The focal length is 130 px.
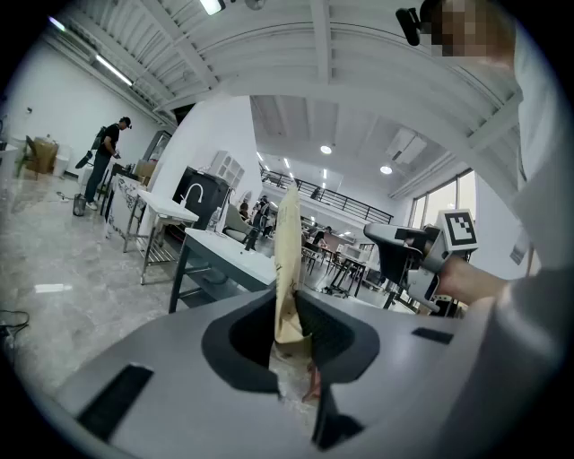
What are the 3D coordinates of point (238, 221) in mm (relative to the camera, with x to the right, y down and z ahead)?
(-546, -62, 1508)

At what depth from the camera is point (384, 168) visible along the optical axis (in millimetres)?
4776

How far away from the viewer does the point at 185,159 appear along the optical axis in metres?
1.505

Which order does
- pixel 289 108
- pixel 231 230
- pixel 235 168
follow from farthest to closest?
1. pixel 289 108
2. pixel 235 168
3. pixel 231 230

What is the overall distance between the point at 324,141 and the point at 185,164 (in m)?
6.512

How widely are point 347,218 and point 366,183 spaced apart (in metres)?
2.160

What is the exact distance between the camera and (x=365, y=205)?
241.23 inches

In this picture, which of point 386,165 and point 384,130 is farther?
point 386,165

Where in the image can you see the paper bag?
(289,261)

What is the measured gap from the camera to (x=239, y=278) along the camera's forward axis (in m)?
0.686

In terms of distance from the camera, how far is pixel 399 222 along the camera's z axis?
16.572 feet

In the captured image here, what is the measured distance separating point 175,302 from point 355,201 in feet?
23.664

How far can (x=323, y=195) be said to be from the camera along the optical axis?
6605 millimetres

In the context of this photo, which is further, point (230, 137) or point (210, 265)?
point (230, 137)

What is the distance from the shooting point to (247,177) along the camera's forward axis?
13.106 ft

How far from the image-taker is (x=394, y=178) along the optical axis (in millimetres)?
5392

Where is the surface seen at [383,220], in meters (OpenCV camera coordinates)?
(4.896, -0.312, 5.912)

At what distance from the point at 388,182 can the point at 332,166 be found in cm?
303.1
